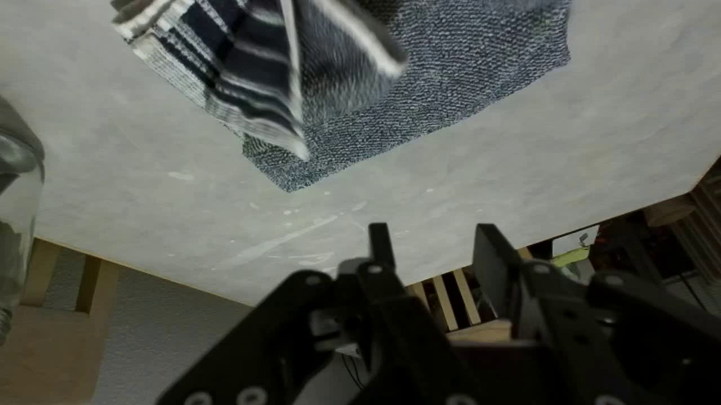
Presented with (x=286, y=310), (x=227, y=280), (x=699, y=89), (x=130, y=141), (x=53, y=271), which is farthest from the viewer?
(x=227, y=280)

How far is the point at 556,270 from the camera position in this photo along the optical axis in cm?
12.7

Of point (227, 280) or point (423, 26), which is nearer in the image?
point (423, 26)

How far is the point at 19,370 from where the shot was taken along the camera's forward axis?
0.409m

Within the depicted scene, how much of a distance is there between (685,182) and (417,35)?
56.5 centimetres

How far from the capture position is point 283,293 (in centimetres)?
11.2

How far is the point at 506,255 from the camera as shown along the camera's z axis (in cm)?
14.1

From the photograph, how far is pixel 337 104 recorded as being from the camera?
0.268m

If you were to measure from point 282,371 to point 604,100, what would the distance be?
1.337 feet

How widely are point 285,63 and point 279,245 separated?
30.5 cm

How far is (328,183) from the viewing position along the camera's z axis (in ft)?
1.368

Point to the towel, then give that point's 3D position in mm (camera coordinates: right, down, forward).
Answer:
(450,67), at (65, -98, 293)

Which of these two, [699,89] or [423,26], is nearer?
[423,26]

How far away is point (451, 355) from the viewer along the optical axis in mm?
81

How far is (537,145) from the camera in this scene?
0.435 metres

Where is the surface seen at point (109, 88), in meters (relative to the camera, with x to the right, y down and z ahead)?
(-0.164, -0.077, 0.271)

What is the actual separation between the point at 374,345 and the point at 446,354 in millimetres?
26

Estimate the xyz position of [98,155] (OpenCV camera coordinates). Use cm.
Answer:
(-20.3, -3.9, 32.1)
